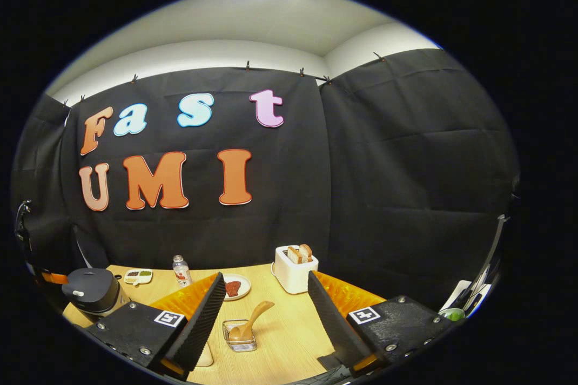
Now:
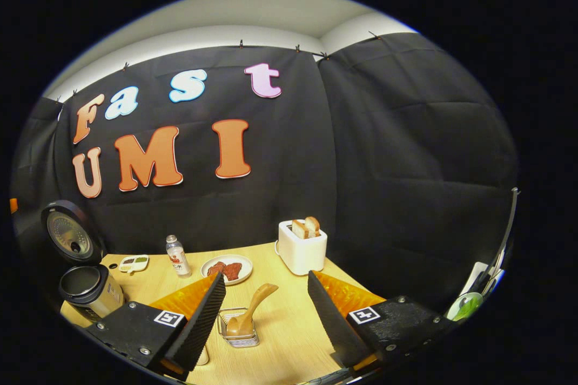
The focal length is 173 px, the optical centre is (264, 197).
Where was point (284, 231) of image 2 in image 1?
[280, 255]
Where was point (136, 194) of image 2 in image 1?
[143, 213]
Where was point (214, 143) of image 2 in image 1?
[219, 172]
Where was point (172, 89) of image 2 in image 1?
[180, 112]
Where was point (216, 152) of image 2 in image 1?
[220, 180]
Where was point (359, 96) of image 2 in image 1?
[357, 127]
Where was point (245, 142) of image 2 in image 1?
[247, 172]
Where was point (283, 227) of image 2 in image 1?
[279, 252]
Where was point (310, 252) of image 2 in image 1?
[303, 275]
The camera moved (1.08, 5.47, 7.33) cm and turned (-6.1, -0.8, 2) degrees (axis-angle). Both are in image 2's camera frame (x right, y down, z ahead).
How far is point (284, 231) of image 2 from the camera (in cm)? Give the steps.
Same point in image 1: (280, 255)
Lens distortion: too large to triangulate
Estimated depth ≈ 58.9 cm
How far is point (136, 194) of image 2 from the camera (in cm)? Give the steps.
Same point in image 1: (143, 213)
Lens distortion: too large to triangulate
Estimated depth ≈ 68.7 cm
